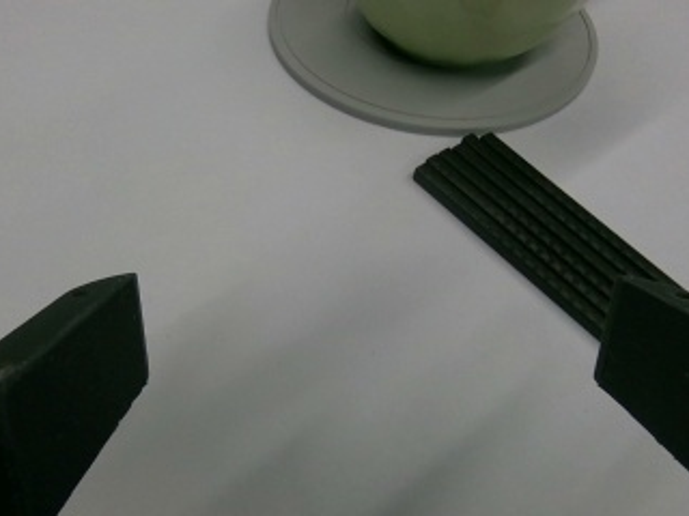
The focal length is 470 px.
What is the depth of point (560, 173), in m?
0.183
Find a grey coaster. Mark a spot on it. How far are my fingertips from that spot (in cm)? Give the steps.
Where the fingertips would meet: at (369, 289), depth ≈ 11.4 cm
Grey coaster: at (408, 95), depth ≈ 19.8 cm
Ahead = object depth - fingertip depth = 19.8 - 11.4 = 8.4 cm
Right of the fingertips ≈ 2.4 cm
Down from the fingertips ≈ -7.7 cm
Straight-line distance = √(ahead² + right² + down²) = √(8.4² + 2.4² + (-7.7)²) = 11.6 cm
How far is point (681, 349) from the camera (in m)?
0.070
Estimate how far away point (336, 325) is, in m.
0.148
